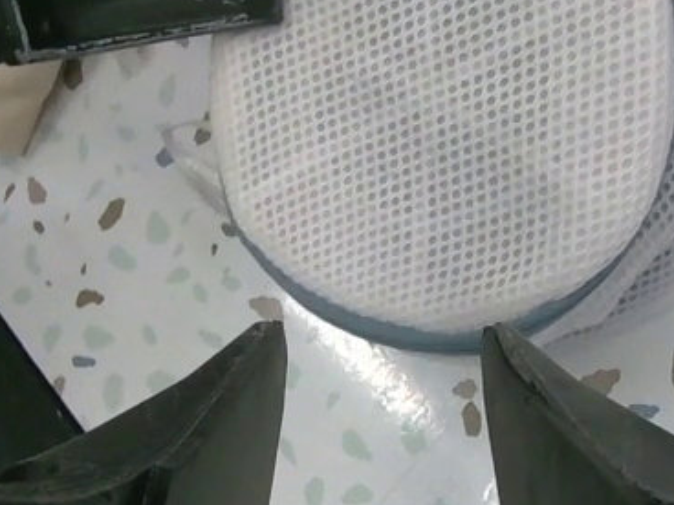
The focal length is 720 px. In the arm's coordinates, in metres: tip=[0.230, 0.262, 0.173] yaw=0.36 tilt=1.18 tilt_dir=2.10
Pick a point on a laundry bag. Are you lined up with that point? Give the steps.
Laundry bag: at (500, 121)
Going straight down, the gripper lands at: (531, 393)
Error right in the image ≈ 0.014 m, ignoring height (the point only appears left of the landing spot because of the viewpoint)
Error up in the image ≈ 0.072 m
Image right, in the arm's axes = (cos(yaw), sin(yaw)) = (cos(0.36), sin(0.36)) = (0.936, 0.352)
Image up, in the arm's axes = (-sin(yaw), cos(yaw)) = (-0.352, 0.936)
Move = error right × image right + error up × image up = 0.014 × (0.936, 0.352) + 0.072 × (-0.352, 0.936) = (-0.012, 0.072) m
Goal = tip + move = (0.230, 0.262) + (-0.012, 0.072) = (0.218, 0.334) m
Distance to move = √((-0.012)² + 0.072²) = 0.073 m
Lined up (within 0.02 m)? 0.073 ≥ 0.02, so no
